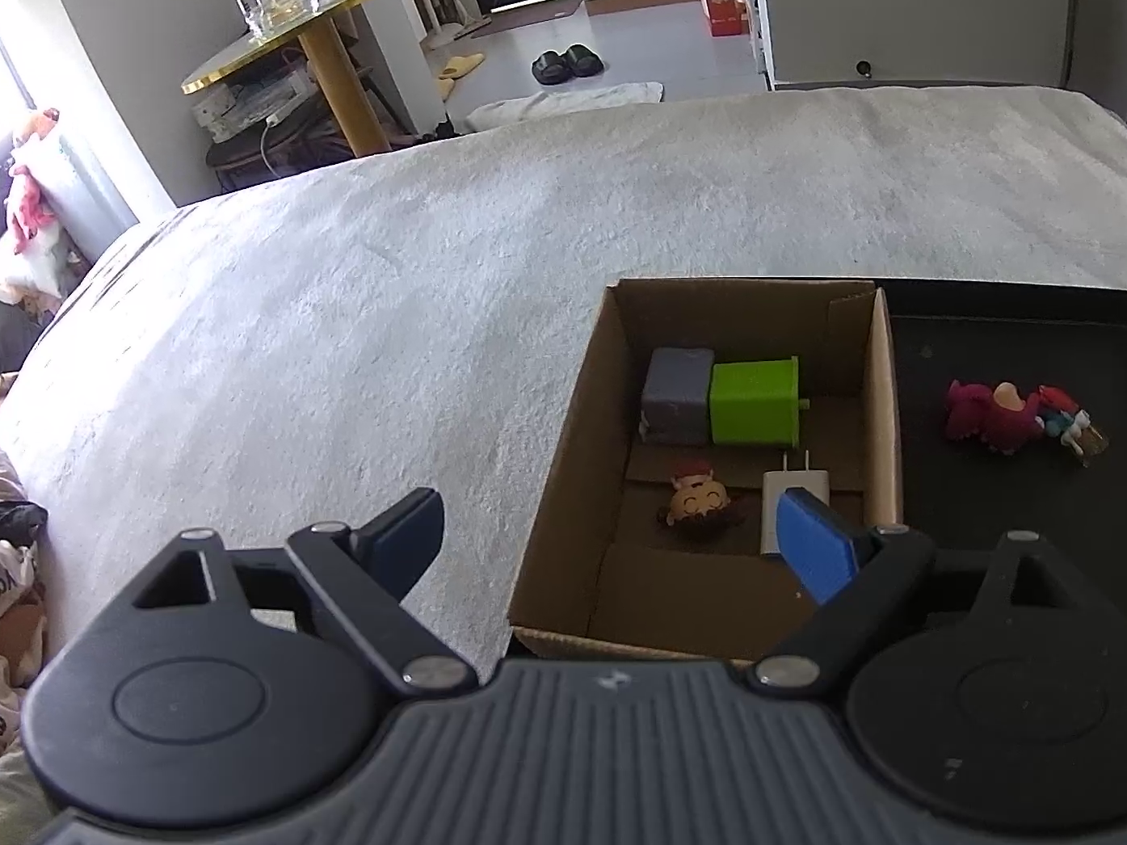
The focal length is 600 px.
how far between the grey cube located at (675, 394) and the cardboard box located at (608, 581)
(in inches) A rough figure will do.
4
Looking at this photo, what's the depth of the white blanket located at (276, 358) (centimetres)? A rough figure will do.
54
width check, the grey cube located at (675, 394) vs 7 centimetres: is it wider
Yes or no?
No.
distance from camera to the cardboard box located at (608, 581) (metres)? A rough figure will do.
0.31
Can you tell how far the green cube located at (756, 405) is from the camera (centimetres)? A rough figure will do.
31
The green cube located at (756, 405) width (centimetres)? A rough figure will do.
5
